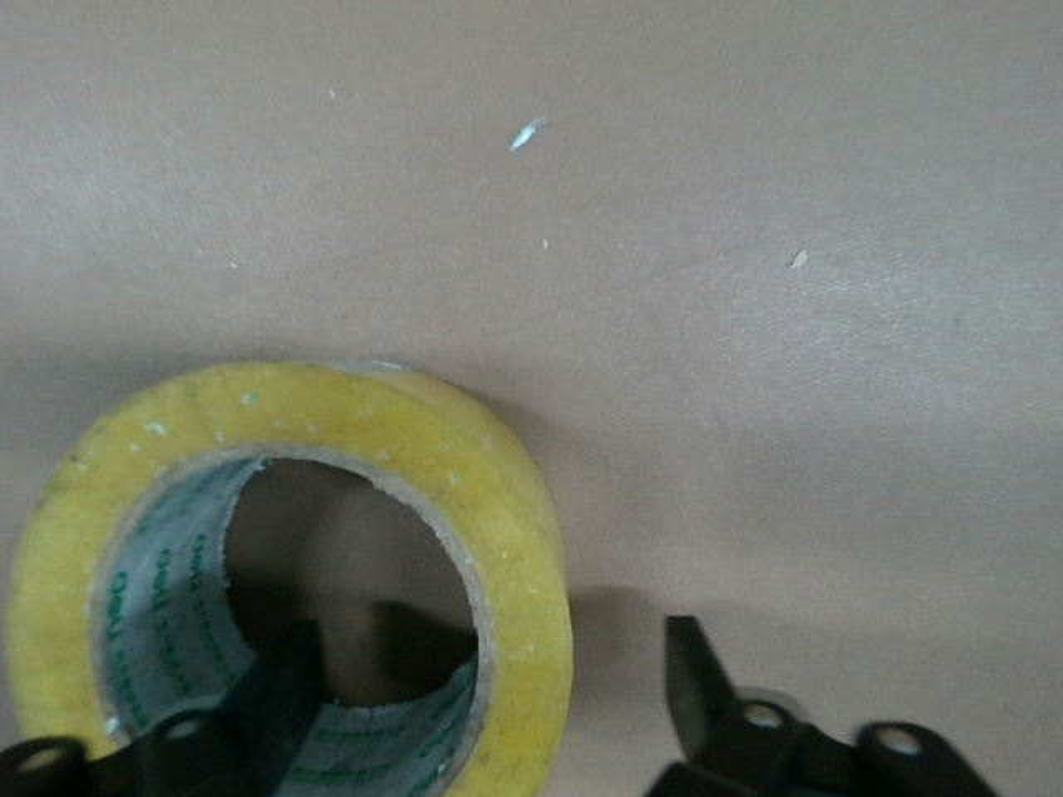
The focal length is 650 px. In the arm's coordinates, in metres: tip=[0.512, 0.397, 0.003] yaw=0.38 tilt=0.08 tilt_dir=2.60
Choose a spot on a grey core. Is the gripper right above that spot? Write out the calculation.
Grey core: pixel (175, 605)
Where the gripper would land: (493, 635)
Offset right in the image ~ -0.068 m
Offset up in the image ~ 0.016 m
Image right, in the arm's axes = (cos(yaw), sin(yaw)) = (cos(0.38), sin(0.38)) = (0.929, 0.371)
Image up, in the arm's axes = (-sin(yaw), cos(yaw)) = (-0.371, 0.929)
Move = offset right * image right + offset up * image up = -0.068 * (0.929, 0.371) + 0.016 * (-0.371, 0.929) = (-0.069, -0.010) m
Target = tip + move = (0.512, 0.397) + (-0.069, -0.010) = (0.443, 0.387) m
Length of the move = sqrt((-0.069)**2 + (-0.010)**2) = 0.070 m
Lined up (within 0.02 m)? 0.070 >= 0.02, so no
